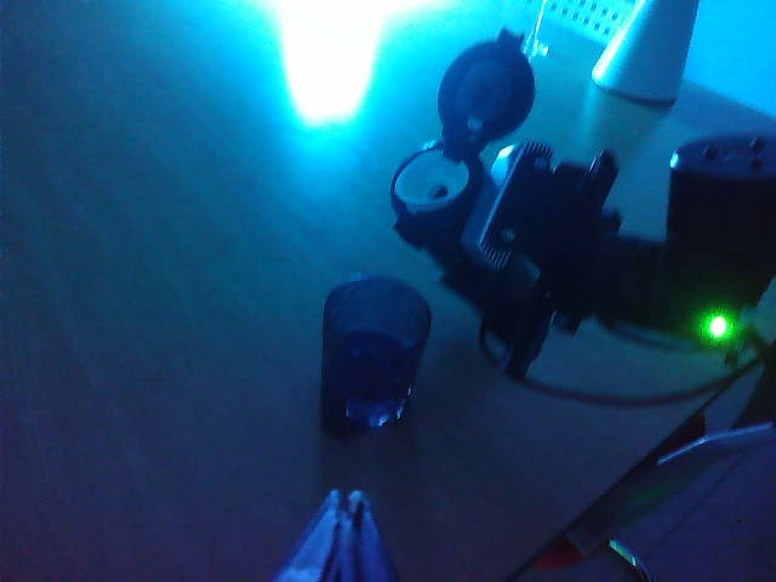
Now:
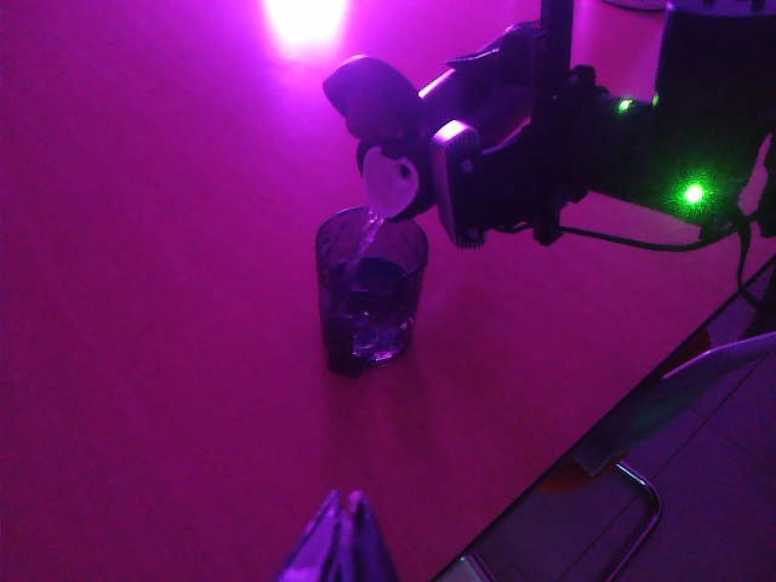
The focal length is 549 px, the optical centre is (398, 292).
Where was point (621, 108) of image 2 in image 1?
moved
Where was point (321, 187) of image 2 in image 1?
[332, 248]
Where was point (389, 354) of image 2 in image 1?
[385, 419]
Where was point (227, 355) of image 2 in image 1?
[226, 409]
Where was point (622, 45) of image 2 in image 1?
[626, 133]
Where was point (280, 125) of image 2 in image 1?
[297, 187]
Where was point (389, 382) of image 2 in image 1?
[384, 448]
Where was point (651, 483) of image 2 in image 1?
[643, 562]
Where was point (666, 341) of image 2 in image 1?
[659, 425]
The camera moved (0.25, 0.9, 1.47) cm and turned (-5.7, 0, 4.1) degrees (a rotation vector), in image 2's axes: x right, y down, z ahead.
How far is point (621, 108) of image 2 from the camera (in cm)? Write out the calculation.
Same point in image 1: it moved, so can't triangulate
Depth by eye ≈ 31.5 cm
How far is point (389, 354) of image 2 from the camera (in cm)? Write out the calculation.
Same point in image 1: (385, 419)
Lens distortion: small
Corrected for the turn = (385, 419) rotated by (5.7, 0, -4.1) degrees = (392, 363)
Parallax in y = 363 − 354 = 9 px, too small to triangulate
Depth by eye ≈ 42.1 cm
